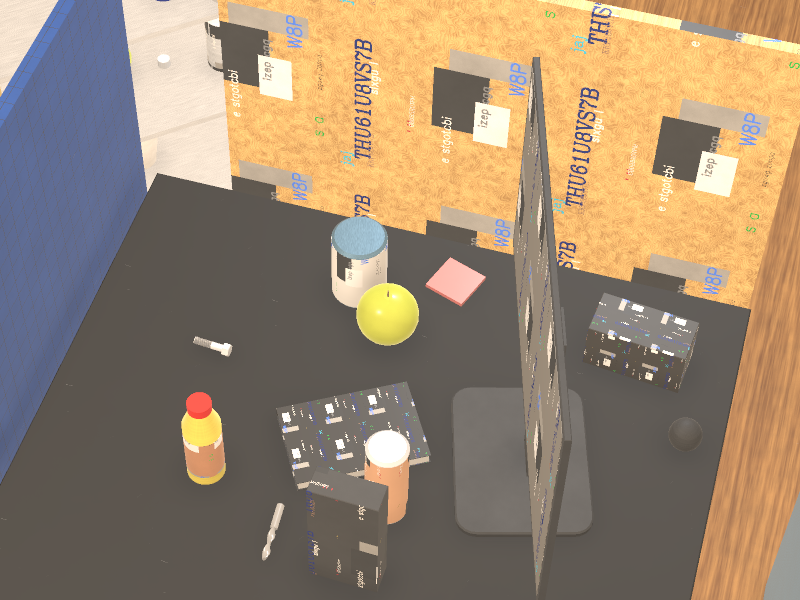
- object length the can at pixel (358,258): 0.11 m
- breadth of the can at pixel (358,258): 0.07 m
